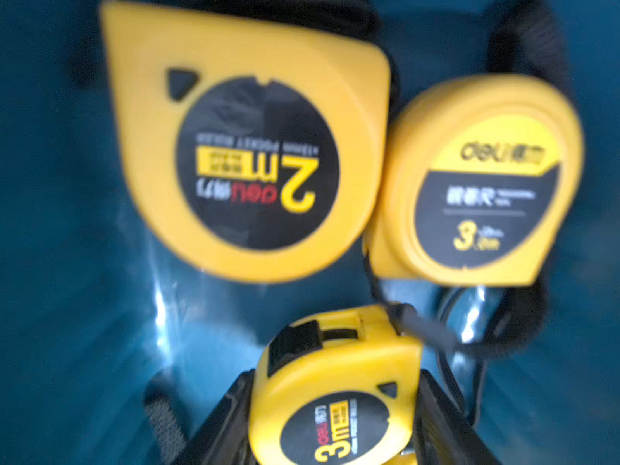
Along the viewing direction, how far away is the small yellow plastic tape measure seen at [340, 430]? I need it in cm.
The small yellow plastic tape measure seen at [340, 430] sits about 8.0 centimetres away.
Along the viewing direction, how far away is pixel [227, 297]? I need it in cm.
Pixel [227, 297] sits about 10.2 centimetres away.
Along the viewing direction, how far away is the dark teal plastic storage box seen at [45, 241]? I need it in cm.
The dark teal plastic storage box seen at [45, 241] sits about 6.6 centimetres away.
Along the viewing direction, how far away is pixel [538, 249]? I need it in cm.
Pixel [538, 249] sits about 7.2 centimetres away.
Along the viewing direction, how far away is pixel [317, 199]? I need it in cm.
Pixel [317, 199] sits about 6.2 centimetres away.
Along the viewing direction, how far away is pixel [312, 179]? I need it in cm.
Pixel [312, 179] sits about 6.0 centimetres away.
